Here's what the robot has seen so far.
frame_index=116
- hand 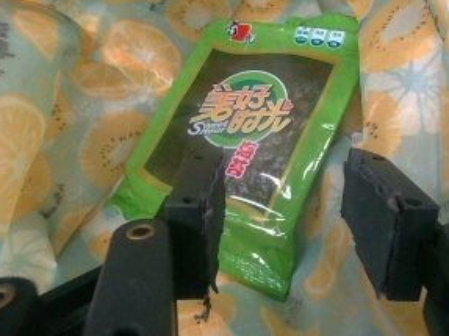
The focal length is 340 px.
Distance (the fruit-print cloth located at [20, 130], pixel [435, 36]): 157mm
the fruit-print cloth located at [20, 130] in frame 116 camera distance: 135mm
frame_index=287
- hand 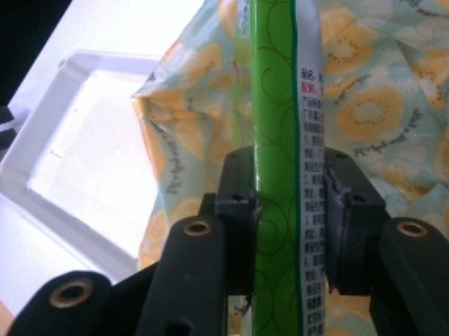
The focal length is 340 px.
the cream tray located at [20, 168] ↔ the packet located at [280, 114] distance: 476mm
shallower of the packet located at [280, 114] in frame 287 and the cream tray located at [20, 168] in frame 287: the packet
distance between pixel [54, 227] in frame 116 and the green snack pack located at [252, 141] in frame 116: 122mm
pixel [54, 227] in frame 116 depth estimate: 198mm
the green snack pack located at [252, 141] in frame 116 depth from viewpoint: 172mm
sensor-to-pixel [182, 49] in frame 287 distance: 186mm
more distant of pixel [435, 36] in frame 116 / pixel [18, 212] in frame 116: pixel [18, 212] in frame 116
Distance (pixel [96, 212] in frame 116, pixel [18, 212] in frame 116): 38mm
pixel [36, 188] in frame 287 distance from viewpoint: 456mm
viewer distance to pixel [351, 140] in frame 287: 231mm
